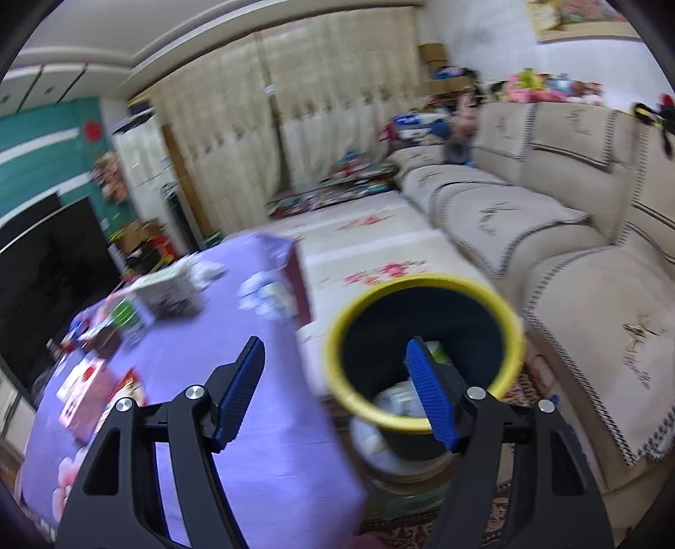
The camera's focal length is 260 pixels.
nearer to lens (the point at (158,385) / the point at (495,309)) = the point at (158,385)
closer: the point at (464,298) or the point at (303,107) = the point at (464,298)
the point at (295,251) depth estimate = 0.577 m
nearer of the point at (247,327) and the point at (370,55) = the point at (247,327)
